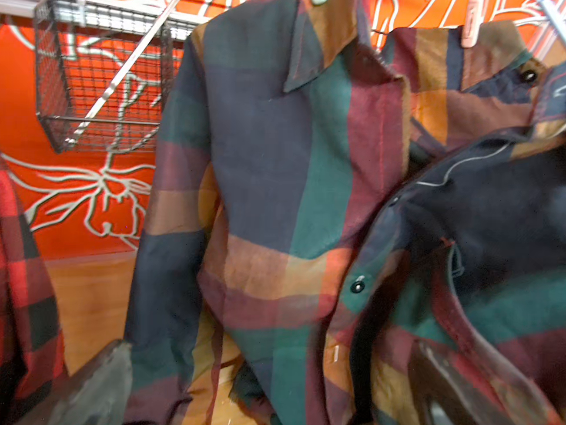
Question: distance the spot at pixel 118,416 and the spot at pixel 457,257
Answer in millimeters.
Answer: 198 millimeters.

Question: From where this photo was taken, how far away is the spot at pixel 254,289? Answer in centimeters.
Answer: 25.5 centimeters.

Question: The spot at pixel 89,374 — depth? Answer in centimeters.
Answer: 7.6 centimeters.

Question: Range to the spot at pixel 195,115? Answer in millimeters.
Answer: 272 millimeters.

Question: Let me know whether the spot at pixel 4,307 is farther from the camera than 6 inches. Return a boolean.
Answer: True

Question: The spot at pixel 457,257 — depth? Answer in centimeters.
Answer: 19.9 centimeters.

